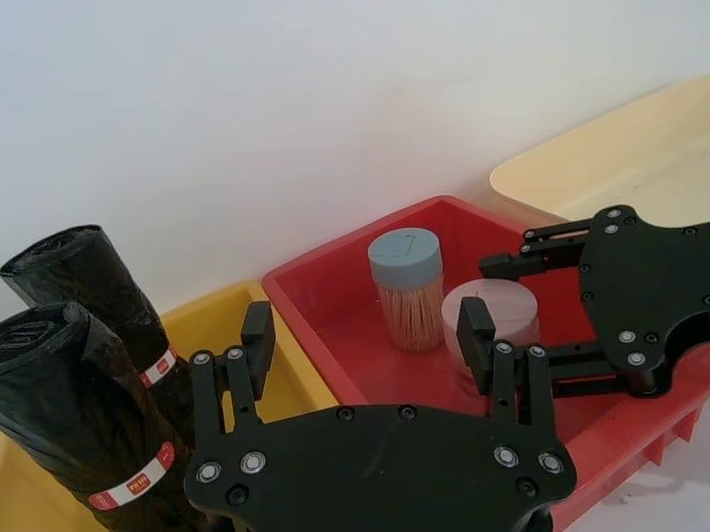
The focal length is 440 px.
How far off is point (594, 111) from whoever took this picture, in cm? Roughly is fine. 47cm
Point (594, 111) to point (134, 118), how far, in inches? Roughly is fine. 18in
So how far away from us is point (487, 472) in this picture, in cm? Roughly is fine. 10cm
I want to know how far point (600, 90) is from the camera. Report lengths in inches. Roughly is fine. 18in
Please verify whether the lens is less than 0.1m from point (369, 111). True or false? False
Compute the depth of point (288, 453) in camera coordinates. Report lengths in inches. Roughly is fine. 4in
